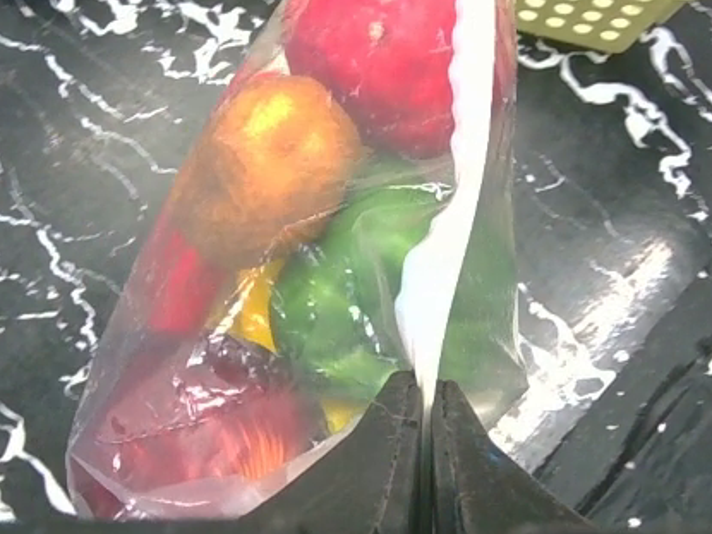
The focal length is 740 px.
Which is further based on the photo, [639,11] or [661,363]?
[661,363]

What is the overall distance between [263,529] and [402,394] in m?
0.095

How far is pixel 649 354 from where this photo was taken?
38.2 cm

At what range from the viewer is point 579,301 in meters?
0.384

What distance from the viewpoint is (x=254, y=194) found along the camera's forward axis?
0.674 feet

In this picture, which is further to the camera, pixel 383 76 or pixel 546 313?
pixel 546 313

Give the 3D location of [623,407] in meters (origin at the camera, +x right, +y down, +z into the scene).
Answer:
(0.142, 0.075, 0.378)

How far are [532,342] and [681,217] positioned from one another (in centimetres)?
10.9

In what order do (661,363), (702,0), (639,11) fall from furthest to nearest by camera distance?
(702,0) → (661,363) → (639,11)

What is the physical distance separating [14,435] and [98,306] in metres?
0.073

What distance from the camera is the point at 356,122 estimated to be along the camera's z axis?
0.212m

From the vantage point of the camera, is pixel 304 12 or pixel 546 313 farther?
pixel 546 313

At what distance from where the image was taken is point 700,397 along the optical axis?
380mm

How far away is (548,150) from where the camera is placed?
0.395 metres

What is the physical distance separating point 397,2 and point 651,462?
0.279 meters

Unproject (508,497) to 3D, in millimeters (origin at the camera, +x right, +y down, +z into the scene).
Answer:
(18, 26, 83)

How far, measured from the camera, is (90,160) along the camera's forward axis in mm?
392

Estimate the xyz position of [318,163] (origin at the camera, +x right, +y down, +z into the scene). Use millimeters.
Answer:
(-10, -28, 205)

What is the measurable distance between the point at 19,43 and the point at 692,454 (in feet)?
1.341

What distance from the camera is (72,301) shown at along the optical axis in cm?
38.2

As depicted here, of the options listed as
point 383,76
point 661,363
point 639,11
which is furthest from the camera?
point 661,363

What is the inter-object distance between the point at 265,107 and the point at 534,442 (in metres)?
0.242

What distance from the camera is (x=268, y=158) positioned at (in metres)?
0.205
